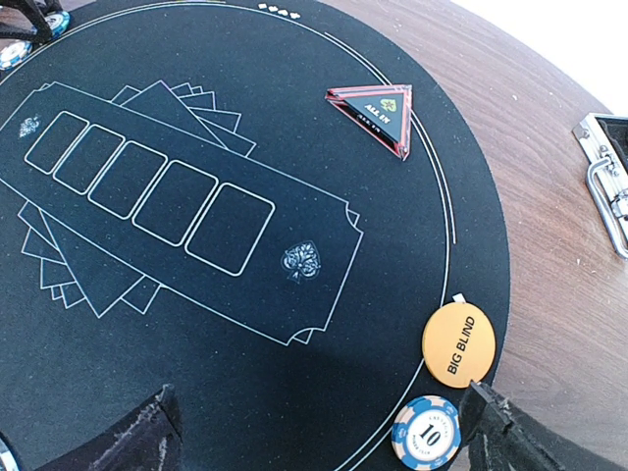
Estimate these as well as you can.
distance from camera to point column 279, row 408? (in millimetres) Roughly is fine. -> Approx. 142 mm.
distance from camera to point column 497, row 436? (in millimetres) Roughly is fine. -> Approx. 70 mm.
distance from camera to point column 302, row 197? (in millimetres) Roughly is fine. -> Approx. 186 mm.
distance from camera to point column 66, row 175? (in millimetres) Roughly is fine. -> Approx. 163 mm.
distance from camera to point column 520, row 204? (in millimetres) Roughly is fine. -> Approx. 222 mm.
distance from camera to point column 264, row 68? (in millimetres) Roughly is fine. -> Approx. 220 mm.
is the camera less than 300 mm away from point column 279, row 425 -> Yep.
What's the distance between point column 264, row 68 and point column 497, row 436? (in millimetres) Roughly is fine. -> Approx. 247 mm.
